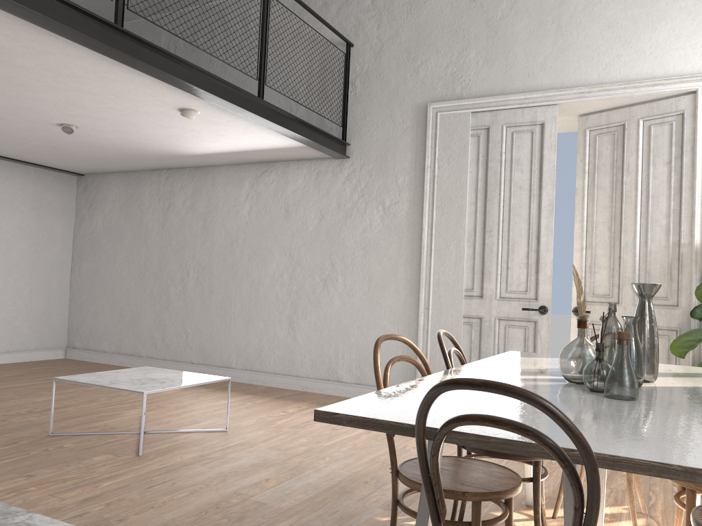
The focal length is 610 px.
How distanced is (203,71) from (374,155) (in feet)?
7.49

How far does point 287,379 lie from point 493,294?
7.81ft

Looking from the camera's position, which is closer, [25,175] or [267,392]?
[267,392]

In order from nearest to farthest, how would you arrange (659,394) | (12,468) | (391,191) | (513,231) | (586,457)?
(586,457) → (659,394) → (12,468) → (513,231) → (391,191)

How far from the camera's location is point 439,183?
5.84 metres

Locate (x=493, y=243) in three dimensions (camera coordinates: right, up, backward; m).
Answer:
(1.31, 0.23, -5.59)

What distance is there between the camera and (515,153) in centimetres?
556

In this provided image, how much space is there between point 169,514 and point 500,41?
15.9 feet

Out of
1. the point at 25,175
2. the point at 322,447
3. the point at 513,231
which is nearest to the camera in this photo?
the point at 322,447

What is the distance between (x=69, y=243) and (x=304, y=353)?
3.89m

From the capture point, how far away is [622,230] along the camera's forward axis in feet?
17.4

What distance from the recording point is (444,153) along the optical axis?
19.1 feet

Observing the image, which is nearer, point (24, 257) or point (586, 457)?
point (586, 457)

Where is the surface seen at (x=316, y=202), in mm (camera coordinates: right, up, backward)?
(-368, 701, -6464)

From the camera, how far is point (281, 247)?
6.64 m

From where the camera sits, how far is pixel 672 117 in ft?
16.6

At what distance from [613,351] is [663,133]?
3529mm

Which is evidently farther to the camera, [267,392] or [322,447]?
[267,392]

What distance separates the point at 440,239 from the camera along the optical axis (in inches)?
229

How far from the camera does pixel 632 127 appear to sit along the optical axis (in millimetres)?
5283

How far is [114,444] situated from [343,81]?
4.07 m

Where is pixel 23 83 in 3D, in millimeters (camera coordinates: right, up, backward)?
(-2363, 1332, -4389)

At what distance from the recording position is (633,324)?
220 cm
